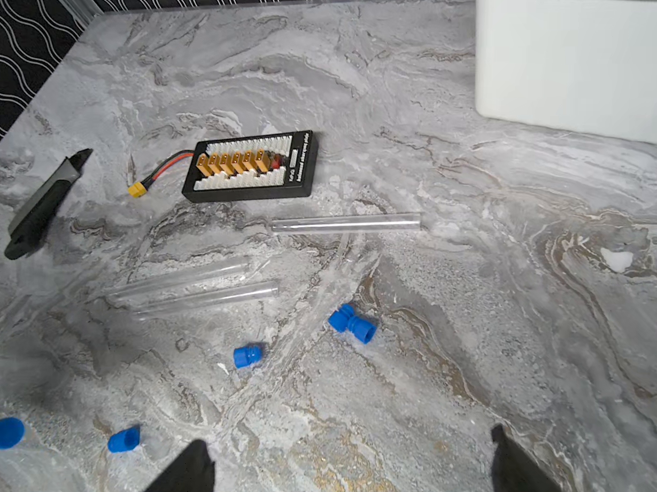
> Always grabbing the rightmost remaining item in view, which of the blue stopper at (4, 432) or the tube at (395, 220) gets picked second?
the blue stopper
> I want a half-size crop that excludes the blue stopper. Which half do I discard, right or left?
left
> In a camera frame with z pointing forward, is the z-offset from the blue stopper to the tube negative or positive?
positive
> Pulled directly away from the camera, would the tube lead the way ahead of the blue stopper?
yes
